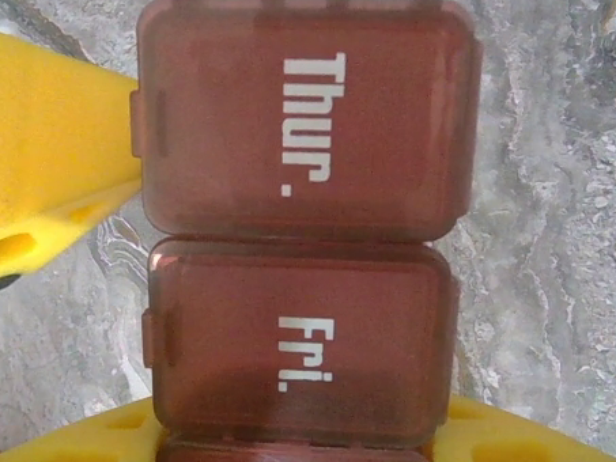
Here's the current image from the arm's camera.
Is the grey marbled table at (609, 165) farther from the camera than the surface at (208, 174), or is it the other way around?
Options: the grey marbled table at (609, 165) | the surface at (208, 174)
the grey marbled table at (609, 165)
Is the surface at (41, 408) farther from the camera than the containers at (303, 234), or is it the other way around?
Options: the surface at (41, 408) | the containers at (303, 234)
the surface at (41, 408)
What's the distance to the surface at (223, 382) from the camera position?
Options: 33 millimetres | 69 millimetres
69 millimetres
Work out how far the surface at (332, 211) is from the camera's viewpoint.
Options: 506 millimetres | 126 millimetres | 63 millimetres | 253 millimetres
63 millimetres
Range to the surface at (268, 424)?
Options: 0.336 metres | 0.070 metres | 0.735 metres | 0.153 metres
0.070 metres
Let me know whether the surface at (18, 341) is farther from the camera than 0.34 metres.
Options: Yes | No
No
